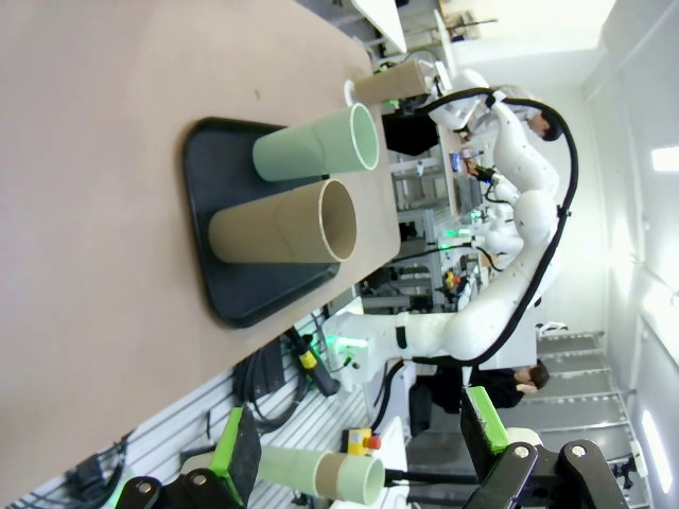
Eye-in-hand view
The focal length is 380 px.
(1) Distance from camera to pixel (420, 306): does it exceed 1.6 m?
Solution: Yes
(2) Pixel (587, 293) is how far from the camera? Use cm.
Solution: 432.3 cm
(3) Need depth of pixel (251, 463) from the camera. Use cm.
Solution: 11.1 cm
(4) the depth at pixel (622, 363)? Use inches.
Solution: 135.4 in
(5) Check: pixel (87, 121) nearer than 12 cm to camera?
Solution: No
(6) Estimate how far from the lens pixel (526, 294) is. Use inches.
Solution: 32.6 in
